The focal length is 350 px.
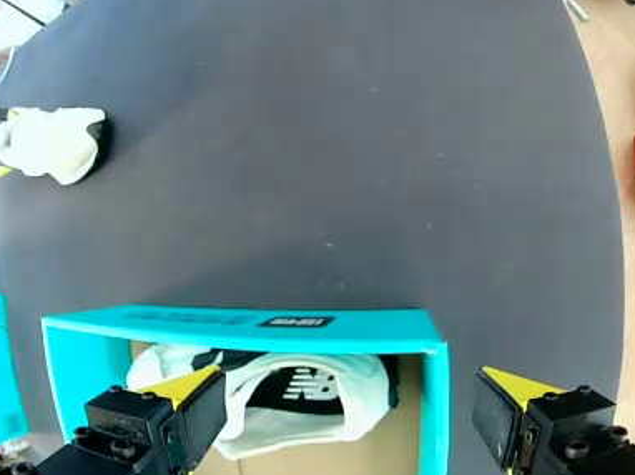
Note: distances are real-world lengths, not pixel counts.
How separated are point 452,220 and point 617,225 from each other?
7.79 inches

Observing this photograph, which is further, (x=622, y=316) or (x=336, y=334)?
(x=622, y=316)

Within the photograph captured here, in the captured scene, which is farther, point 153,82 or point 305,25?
point 153,82

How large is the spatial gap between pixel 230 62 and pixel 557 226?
0.426 meters

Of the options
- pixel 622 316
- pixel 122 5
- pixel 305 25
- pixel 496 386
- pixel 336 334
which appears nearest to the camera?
pixel 496 386

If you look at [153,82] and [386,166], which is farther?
[153,82]

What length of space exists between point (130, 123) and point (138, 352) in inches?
12.17

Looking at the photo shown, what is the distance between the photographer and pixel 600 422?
54mm

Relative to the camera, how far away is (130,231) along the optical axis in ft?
1.353

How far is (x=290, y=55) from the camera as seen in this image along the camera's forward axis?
37.9cm

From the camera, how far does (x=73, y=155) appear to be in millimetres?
399

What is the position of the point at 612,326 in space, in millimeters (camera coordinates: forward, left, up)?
(273, -317, -98)

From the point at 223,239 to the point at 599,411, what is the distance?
0.367 meters

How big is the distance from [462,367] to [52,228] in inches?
24.35

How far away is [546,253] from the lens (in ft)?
0.982

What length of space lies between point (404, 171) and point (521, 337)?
0.207 meters

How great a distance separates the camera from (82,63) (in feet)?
1.584

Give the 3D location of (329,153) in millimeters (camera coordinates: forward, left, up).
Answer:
(358, -12, 87)

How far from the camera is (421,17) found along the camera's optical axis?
0.346 metres

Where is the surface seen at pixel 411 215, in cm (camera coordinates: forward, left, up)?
(33.4, -9.1, 2.2)

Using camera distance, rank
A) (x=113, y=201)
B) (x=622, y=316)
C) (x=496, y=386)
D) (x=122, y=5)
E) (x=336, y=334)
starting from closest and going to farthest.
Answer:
(x=496, y=386)
(x=336, y=334)
(x=622, y=316)
(x=113, y=201)
(x=122, y=5)

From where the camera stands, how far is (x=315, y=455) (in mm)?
331

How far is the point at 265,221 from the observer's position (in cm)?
36.8
